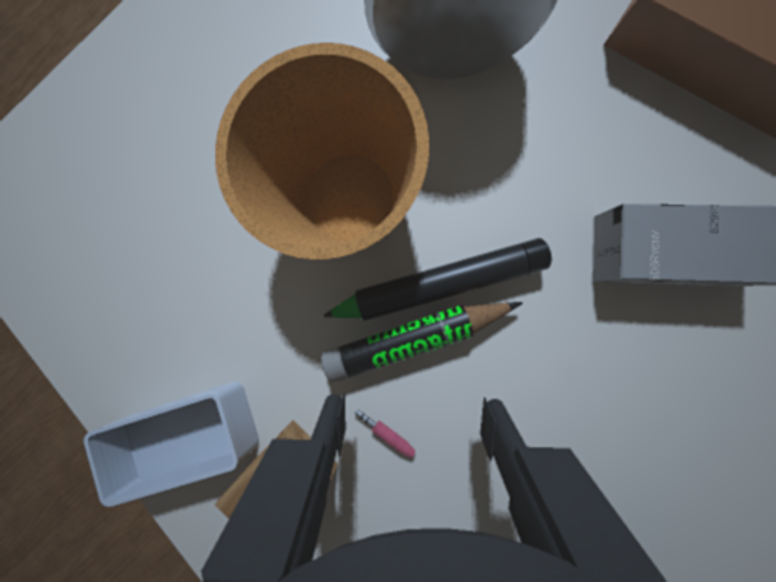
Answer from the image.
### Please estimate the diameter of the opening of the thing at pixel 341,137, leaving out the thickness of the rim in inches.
3.1 inches

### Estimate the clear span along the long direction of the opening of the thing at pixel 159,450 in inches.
3.1 inches

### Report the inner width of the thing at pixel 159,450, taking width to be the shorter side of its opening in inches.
1.5 inches

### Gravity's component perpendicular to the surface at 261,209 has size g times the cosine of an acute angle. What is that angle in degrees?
78°

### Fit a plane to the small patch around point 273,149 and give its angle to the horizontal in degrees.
78°

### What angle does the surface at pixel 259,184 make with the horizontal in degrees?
78°

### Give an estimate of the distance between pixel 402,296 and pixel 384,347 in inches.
1.1 inches

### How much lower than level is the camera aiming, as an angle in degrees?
85°

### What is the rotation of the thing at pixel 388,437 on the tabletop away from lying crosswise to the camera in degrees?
35°

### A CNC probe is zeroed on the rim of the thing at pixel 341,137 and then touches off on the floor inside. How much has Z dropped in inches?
2.4 inches

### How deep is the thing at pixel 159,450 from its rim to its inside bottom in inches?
0.9 inches

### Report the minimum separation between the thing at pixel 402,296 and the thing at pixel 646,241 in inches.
1.1 inches

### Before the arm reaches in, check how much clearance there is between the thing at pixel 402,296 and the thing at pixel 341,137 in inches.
0.8 inches

